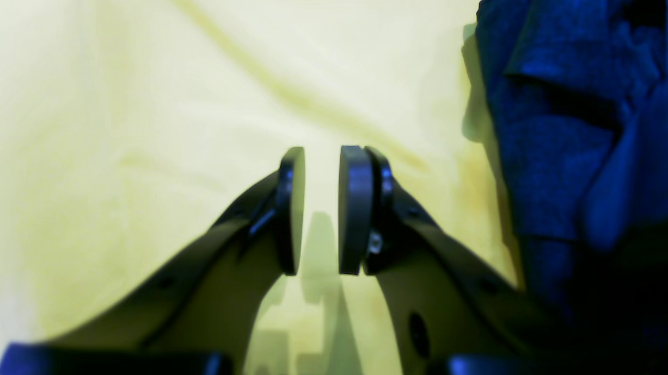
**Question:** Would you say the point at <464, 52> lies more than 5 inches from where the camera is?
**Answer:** Yes.

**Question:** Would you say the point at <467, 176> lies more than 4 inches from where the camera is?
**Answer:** Yes.

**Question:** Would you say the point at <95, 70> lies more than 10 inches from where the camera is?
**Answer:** No.

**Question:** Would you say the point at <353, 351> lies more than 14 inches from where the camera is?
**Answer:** No.

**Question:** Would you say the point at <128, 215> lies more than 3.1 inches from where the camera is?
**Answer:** Yes.

